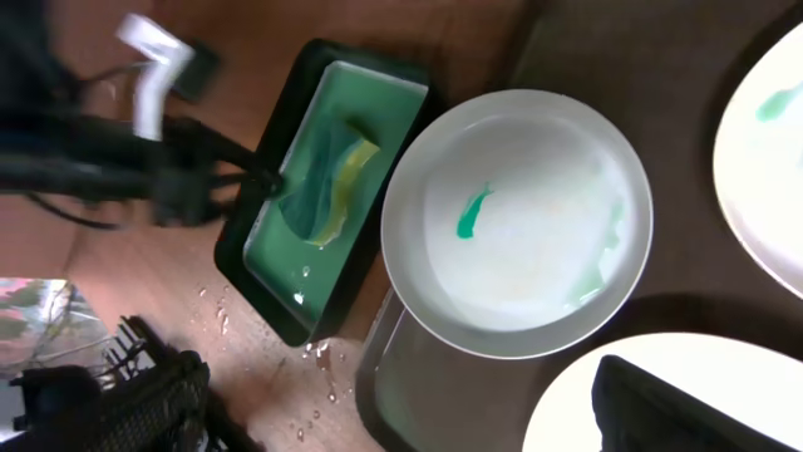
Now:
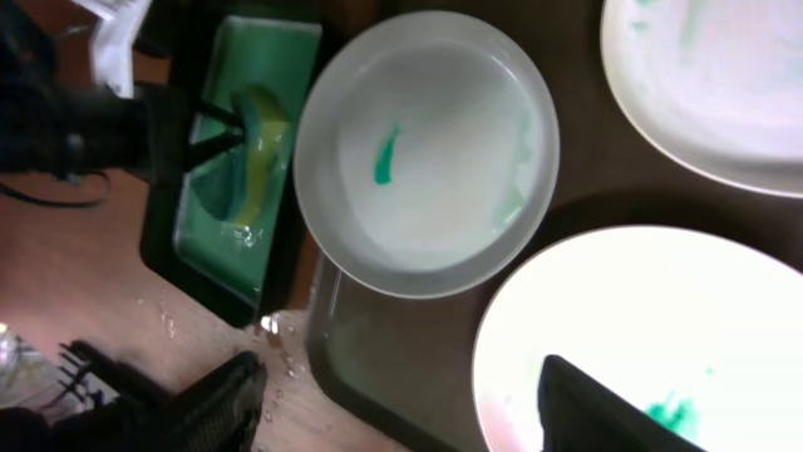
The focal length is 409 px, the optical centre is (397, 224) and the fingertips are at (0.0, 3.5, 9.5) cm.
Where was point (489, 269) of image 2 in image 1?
[558, 343]
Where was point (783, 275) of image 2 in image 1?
out of view
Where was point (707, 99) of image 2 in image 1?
out of view
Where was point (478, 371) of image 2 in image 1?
[529, 443]
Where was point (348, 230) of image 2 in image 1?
[421, 273]
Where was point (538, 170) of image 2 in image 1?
[623, 257]
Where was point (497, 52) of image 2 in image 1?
[601, 138]
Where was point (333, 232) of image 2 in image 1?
[406, 272]
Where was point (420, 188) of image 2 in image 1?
[500, 249]
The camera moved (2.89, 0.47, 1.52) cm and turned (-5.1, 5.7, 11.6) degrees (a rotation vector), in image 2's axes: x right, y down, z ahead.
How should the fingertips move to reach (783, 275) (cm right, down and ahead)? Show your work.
In image 1: out of view, so can't triangulate
Estimated depth: about 18.4 cm
Right of the camera: about 17.6 cm
Down from the camera: about 2.3 cm
From the fingertips = (right, down, depth) - fingertips = (17.6, 2.3, 18.4) - (0.0, 3.5, 9.5) = (17.6, -1.2, 8.9) cm
Between the fingers? no
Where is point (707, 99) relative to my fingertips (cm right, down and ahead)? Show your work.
In image 1: out of view, so can't triangulate
Estimated depth: about 21.4 cm
Right of the camera: about 16.4 cm
Down from the camera: about -6.6 cm
From the fingertips = (right, down, depth) - fingertips = (16.4, -6.6, 21.4) - (0.0, 3.5, 9.5) = (16.4, -10.1, 11.9) cm
Between the fingers? no
